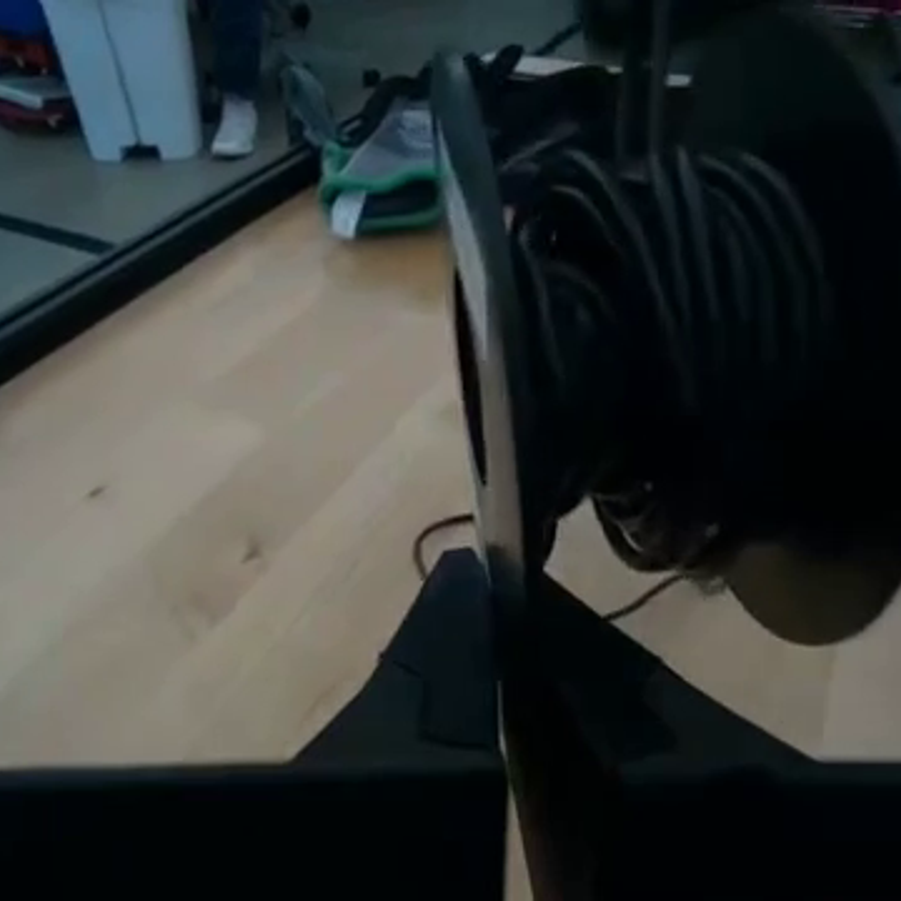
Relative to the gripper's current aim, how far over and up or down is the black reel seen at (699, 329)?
19 mm to the right, 39 mm up.
